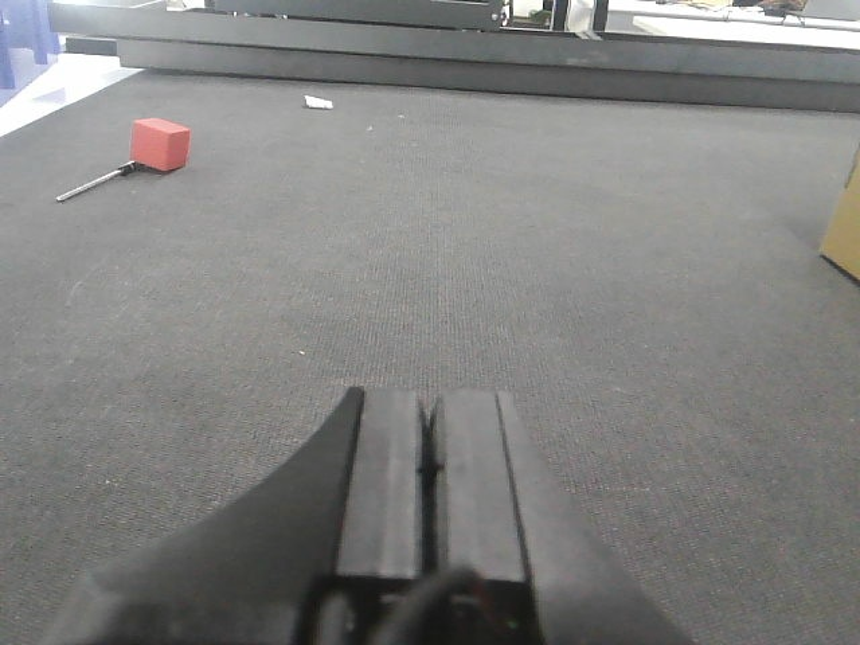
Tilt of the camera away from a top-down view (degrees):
59°
